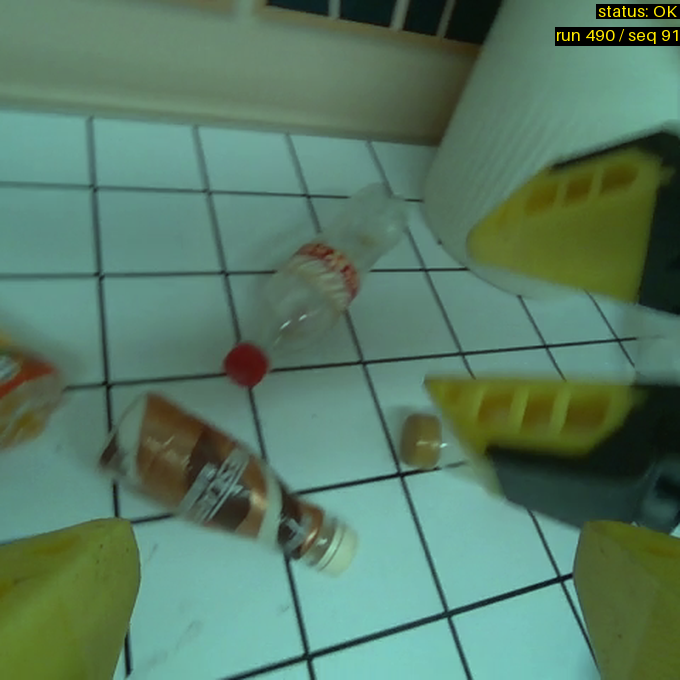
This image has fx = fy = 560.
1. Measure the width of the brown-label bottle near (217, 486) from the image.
4.8 cm
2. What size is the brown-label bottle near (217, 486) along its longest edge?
16.6 cm
